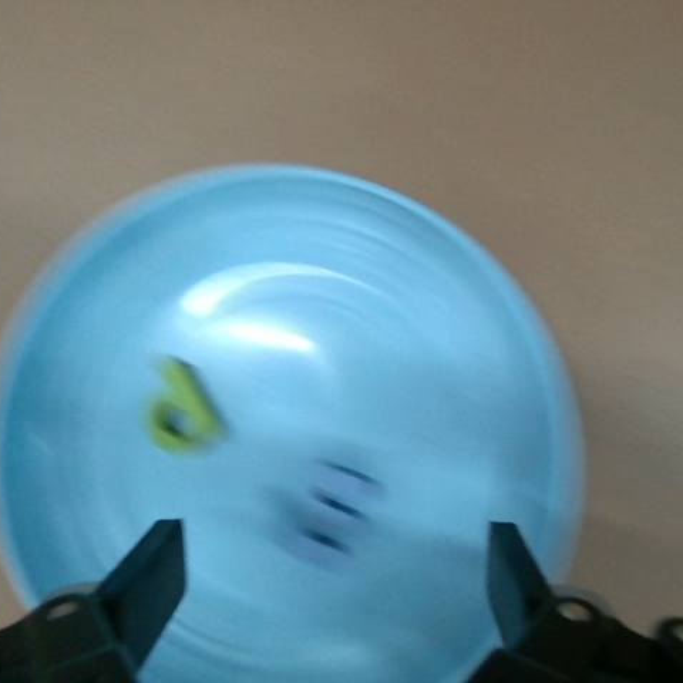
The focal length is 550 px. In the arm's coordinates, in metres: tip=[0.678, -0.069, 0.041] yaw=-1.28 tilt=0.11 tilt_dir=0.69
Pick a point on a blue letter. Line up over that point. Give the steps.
Blue letter: at (332, 504)
Where the gripper would land: (347, 517)
Gap right in the picture ≈ -0.006 m
Gap up in the picture ≈ 0.005 m
Picture right, in the arm's axes = (cos(yaw), sin(yaw)) = (cos(-1.28), sin(-1.28)) = (0.287, -0.958)
Picture up, in the arm's axes = (-sin(yaw), cos(yaw)) = (0.958, 0.287)
Move = gap right × picture right + gap up × picture up = -0.006 × (0.287, -0.958) + 0.005 × (0.958, 0.287) = (0.003, 0.007) m
New position = tip + move = (0.678, -0.069) + (0.003, 0.007) = (0.681, -0.062) m
Length of the move = √(0.003² + 0.007²) = 0.008 m
Lined up already (within 0.02 m)? 0.008 < 0.02, so yes
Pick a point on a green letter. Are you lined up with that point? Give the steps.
Green letter: at (181, 411)
Where the gripper would land: (347, 517)
Gap right in the picture ≈ -0.061 m
Gap up in the picture ≈ 0.040 m
Picture right, in the arm's axes = (cos(yaw), sin(yaw)) = (cos(-1.28), sin(-1.28)) = (0.287, -0.958)
Picture up, in the arm's axes = (-sin(yaw), cos(yaw)) = (0.958, 0.287)
Move = gap right × picture right + gap up × picture up = -0.061 × (0.287, -0.958) + 0.040 × (0.958, 0.287) = (0.021, 0.070) m
New position = tip + move = (0.678, -0.069) + (0.021, 0.070) = (0.699, 0.001) m
Length of the move = √(0.021² + 0.070²) = 0.073 m
Lined up (within 0.02 m)? 0.073 ≥ 0.02, so no
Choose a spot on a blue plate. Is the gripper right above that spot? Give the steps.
Blue plate: at (478, 327)
Where the gripper would land: (347, 517)
Gap right in the picture ≈ 0.049 m
Gap up in the picture ≈ 0.068 m
Picture right, in the arm's axes = (cos(yaw), sin(yaw)) = (cos(-1.28), sin(-1.28)) = (0.287, -0.958)
Picture up, in the arm's axes = (-sin(yaw), cos(yaw)) = (0.958, 0.287)
Move = gap right × picture right + gap up × picture up = 0.049 × (0.287, -0.958) + 0.068 × (0.958, 0.287) = (0.079, -0.027) m
New position = tip + move = (0.678, -0.069) + (0.079, -0.027) = (0.757, -0.096) m
Length of the move = √(0.079² + (-0.027)²) = 0.083 m
Lined up (within 0.02 m)? 0.083 ≥ 0.02, so no
